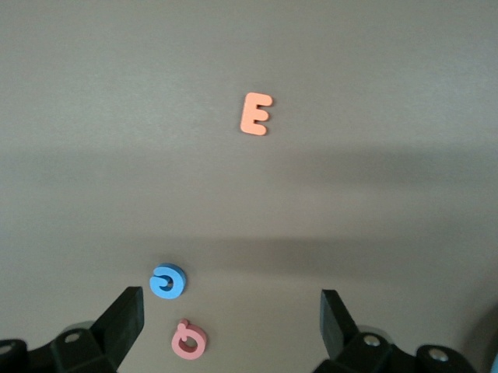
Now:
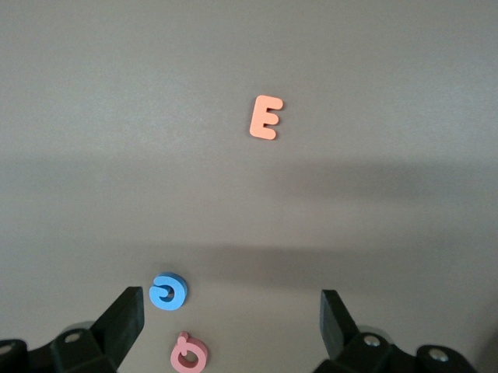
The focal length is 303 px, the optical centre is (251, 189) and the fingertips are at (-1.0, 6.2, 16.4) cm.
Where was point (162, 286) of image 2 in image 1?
[162, 276]
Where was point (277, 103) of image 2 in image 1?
[266, 100]
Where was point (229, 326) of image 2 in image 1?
[226, 313]
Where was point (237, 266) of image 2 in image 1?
[233, 256]
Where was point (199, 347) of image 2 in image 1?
[198, 333]
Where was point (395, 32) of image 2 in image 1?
[381, 27]
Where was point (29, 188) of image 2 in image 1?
[33, 185]
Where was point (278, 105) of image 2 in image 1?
[268, 101]
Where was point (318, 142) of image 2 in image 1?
[307, 137]
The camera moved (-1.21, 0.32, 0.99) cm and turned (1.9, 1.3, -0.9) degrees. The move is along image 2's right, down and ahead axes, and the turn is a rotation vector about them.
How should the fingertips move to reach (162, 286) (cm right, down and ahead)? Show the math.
Match in image 1: (162, 276)
Lens distortion: small
Without the rotation = (162, 276) rotated by (-1.9, -1.3, 0.9) degrees = (152, 286)
Parallax in x = 152 - 162 = -10 px
Pixels from centre = 152 - 251 = -99 px
Depth = (focal length × move right - pixels from centre × move ahead) / parallax = (303 × (-1.21) - (-99) × 0.99) / (-10) = (-366.63 - (-98.01)) / (-10) = -268.62 / (-10) = 26.9 cm
Right of the camera = (x - centre x) × depth / focal length = (162 - 251) × 26.9 / 303 = -7.9 cm
Down from the camera = (y - centre y) × depth / focal length = (286 - 189) × 26.9 / 303 = 8.6 cm
From the fingertips = (right, down, depth) - fingertips = (-7.9, 8.6, 26.9) - (-1.0, 6.2, 16.4) = (-6.9, 2.4, 10.5) cm
Between the fingers? no
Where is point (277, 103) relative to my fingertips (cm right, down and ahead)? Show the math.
Match in image 1: (266, 100)
Lens distortion: small
Without the rotation = (266, 100) rotated by (-1.9, -1.3, 0.9) degrees = (260, 111)
Parallax in x = 260 - 277 = -17 px
Pixels from centre = 260 - 251 = 9 px
Depth = (focal length × move right - pixels from centre × move ahead) / parallax = (303 × (-1.21) - 9 × 0.99) / (-17) = (-366.63 - 8.91) / (-17) = -375.54 / (-17) = 22.1 cm
Right of the camera = (x - centre x) × depth / focal length = (277 - 251) × 22.1 / 303 = 1.9 cm
Down from the camera = (y - centre y) × depth / focal length = (103 - 189) × 22.1 / 303 = -6.3 cm
From the fingertips = (right, down, depth) - fingertips = (1.9, -6.3, 22.1) - (-1.0, 6.2, 16.4) = (2.9, -12.5, 5.7) cm
Between the fingers? no
